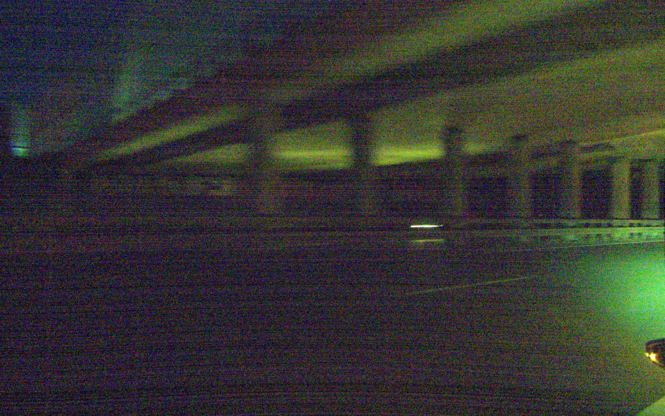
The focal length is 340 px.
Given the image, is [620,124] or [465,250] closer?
[465,250]

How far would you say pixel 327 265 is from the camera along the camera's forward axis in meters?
8.99

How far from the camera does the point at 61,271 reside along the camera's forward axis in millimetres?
7132

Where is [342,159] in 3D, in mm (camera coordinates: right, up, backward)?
(547, 3711, -26059)

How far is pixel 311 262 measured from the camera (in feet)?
30.3

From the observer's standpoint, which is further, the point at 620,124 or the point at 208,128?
the point at 620,124

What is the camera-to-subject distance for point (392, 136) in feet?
54.8

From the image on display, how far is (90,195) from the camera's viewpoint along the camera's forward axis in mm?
27553

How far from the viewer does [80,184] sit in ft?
102

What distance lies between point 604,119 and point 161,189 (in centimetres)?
3238

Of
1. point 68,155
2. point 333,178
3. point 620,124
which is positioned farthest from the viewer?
point 333,178

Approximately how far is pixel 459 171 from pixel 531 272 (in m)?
7.00

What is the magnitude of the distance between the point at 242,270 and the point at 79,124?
25.9 metres

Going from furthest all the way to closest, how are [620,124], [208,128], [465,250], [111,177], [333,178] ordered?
[333,178] > [111,177] > [620,124] > [208,128] > [465,250]

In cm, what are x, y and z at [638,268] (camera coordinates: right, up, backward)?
(852, -157, -958)

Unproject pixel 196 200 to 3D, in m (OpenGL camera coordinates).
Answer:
(-12.61, 0.90, -31.10)

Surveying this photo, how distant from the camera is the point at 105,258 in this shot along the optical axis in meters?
8.15

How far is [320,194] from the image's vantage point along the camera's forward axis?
39.7m

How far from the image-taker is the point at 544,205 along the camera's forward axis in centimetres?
5305

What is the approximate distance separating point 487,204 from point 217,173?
37.5m

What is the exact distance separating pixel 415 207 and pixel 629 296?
37.4m

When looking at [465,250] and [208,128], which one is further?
[208,128]

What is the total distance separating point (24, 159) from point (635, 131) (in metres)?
44.3
